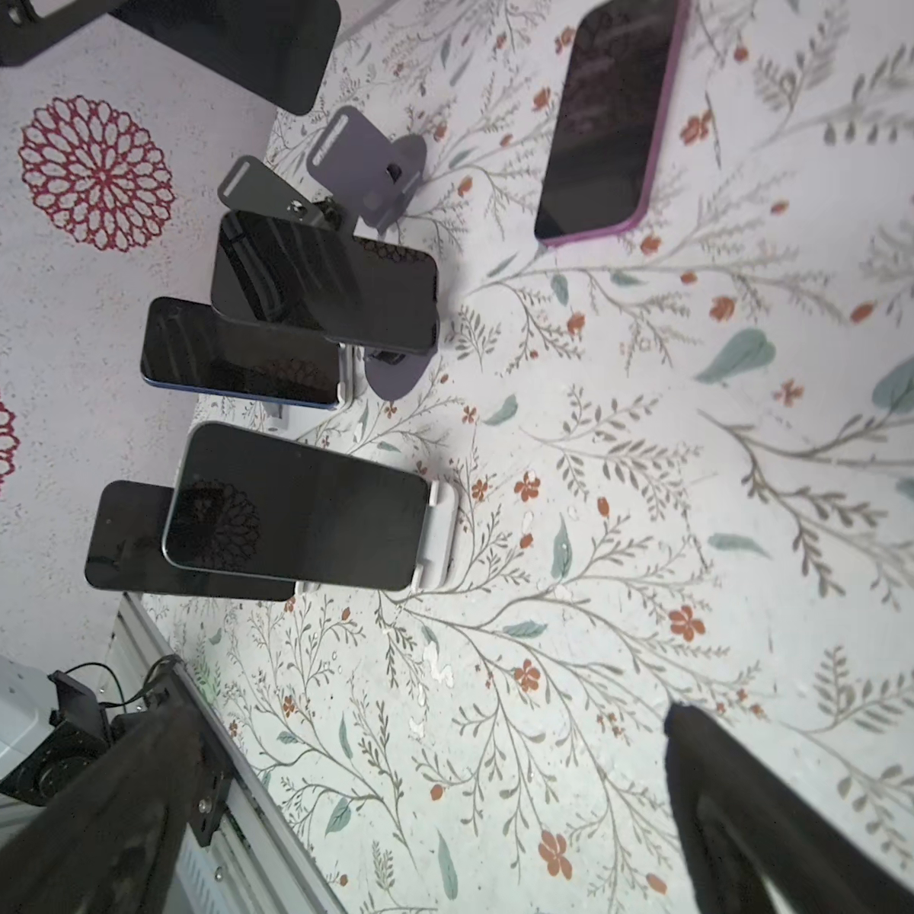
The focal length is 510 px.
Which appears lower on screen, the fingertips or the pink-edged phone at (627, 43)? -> The fingertips are lower in the shot.
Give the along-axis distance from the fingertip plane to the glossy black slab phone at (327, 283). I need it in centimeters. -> 28.8 cm or so.
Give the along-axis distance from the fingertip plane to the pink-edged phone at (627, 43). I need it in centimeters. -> 30.4 cm or so.
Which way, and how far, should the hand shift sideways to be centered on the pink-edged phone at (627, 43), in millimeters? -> I'd say 119 mm right.
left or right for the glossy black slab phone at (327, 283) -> From what I can see, left.
